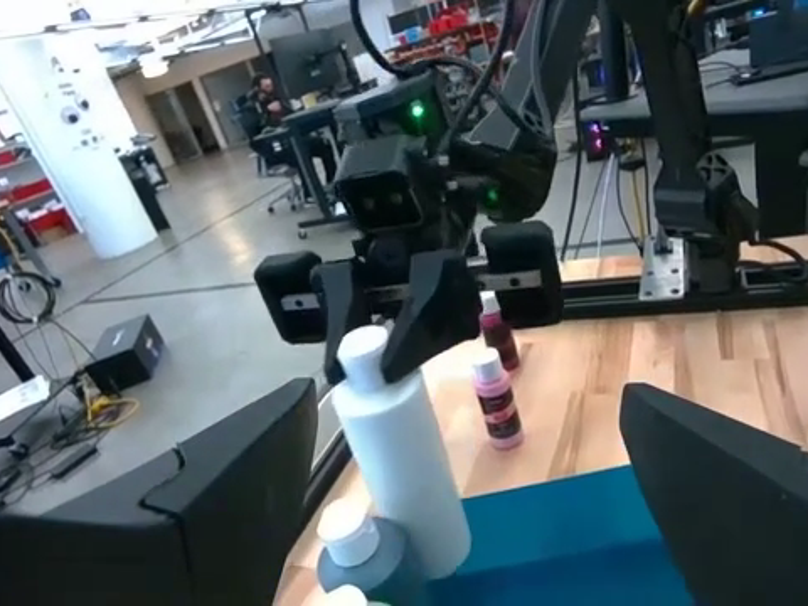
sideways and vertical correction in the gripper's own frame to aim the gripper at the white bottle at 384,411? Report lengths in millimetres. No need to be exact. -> To center the white bottle at 384,411 on the tool axis, the gripper moves 29 mm left and 87 mm down.
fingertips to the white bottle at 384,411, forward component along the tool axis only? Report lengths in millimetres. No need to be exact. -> The white bottle at 384,411 is 142 mm ahead.
